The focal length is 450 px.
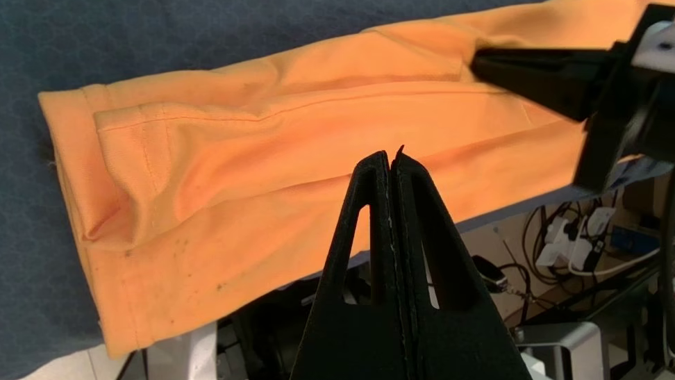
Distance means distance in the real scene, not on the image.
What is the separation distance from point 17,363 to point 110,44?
0.155 meters

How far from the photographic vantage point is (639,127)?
213 mm

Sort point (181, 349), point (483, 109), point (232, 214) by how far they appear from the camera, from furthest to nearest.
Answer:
point (181, 349) → point (483, 109) → point (232, 214)

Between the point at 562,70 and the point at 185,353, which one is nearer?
the point at 562,70

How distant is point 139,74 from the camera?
182 mm

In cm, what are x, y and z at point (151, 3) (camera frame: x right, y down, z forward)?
(-7.4, -7.4, 18.0)

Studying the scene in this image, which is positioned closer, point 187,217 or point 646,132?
point 187,217

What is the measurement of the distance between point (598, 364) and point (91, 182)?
49.5cm

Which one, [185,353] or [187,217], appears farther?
[185,353]

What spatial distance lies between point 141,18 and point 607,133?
0.211 meters

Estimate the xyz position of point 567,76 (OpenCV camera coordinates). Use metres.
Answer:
(0.115, -0.057, 0.223)

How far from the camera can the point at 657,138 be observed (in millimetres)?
214

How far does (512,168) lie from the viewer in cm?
30.8

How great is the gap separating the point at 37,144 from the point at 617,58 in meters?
0.257

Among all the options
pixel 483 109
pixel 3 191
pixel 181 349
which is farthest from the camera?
pixel 181 349

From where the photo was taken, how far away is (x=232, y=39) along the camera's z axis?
19.9 centimetres

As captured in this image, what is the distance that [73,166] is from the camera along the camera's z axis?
0.154m

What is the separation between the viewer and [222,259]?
218 mm

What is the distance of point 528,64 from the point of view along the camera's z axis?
238mm

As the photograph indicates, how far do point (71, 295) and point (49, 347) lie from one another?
34mm

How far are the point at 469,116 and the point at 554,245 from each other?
1.025 metres

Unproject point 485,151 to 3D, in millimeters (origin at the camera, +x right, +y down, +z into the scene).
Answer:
(94, -25, 287)

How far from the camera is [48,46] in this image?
0.165m
